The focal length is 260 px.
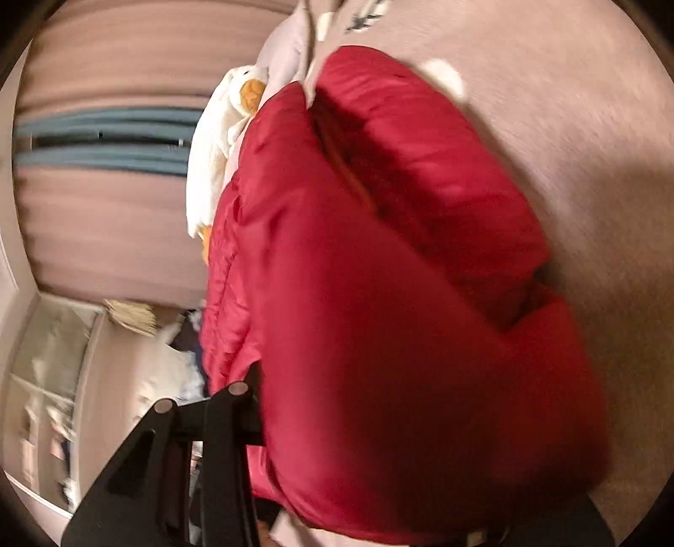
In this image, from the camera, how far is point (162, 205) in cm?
120.8

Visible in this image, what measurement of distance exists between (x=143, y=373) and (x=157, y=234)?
1011 mm

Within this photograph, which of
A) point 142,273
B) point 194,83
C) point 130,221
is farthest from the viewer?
point 142,273

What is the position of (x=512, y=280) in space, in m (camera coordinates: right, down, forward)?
(0.069, 0.002, 0.086)

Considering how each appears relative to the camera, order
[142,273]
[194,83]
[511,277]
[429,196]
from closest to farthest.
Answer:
[511,277] → [429,196] → [194,83] → [142,273]

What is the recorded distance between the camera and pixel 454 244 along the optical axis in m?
0.099

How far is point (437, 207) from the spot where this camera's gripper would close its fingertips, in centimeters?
8.3

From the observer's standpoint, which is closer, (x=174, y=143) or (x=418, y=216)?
(x=418, y=216)

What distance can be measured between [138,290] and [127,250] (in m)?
0.355

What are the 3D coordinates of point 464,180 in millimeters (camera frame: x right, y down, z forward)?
(55, -42, 98)

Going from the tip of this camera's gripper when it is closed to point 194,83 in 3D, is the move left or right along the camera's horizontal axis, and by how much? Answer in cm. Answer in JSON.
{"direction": "left", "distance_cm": 68.1}

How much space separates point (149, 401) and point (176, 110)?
176.2 centimetres

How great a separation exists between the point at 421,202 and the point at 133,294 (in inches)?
81.89

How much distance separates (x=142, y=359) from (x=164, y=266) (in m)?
0.762

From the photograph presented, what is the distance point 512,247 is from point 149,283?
198.4 cm

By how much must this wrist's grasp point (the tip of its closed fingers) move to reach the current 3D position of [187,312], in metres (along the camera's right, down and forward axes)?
(-1.008, 0.211, 1.390)

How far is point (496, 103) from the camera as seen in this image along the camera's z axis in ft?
0.303

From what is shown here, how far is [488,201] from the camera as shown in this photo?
0.092 metres

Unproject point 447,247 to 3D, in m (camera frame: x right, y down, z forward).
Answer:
(0.046, -0.012, 0.100)

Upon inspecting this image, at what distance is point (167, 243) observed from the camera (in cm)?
136.8

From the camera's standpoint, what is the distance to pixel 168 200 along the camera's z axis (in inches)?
47.36

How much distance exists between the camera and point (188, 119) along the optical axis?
3.104 ft

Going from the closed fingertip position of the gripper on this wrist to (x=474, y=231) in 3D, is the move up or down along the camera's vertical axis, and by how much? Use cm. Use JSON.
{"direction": "up", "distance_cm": 5.5}

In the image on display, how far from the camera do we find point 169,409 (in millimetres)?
66

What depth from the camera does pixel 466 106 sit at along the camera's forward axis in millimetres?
110

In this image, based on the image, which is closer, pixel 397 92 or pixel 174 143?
pixel 397 92

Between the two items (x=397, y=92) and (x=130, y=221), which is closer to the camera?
(x=397, y=92)
